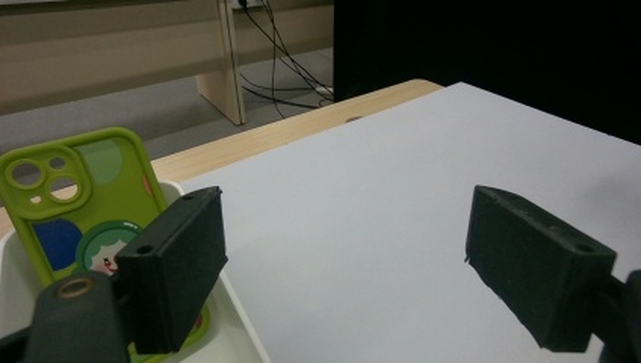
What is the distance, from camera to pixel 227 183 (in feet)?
1.252

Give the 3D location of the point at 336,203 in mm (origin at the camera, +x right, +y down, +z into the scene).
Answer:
(18, 24, 360)

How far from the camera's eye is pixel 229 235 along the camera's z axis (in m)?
0.318

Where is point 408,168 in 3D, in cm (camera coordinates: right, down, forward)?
(11.3, -1.7, 41.6)

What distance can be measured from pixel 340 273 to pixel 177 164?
0.286 m

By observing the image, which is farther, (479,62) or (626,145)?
(479,62)

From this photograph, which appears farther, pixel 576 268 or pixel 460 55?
pixel 460 55

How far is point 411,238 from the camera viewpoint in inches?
12.64

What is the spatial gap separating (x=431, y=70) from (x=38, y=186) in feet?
4.332

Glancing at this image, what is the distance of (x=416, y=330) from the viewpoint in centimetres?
24.6

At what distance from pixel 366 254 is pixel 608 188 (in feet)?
1.057

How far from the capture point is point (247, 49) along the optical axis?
63.86 inches

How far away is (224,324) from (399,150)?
1.035 ft

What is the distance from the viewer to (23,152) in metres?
0.182

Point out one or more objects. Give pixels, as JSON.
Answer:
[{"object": "phone case", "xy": [67, 198]}]

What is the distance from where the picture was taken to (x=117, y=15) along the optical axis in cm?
126.3

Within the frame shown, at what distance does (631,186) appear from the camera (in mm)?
393

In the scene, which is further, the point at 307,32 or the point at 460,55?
the point at 307,32
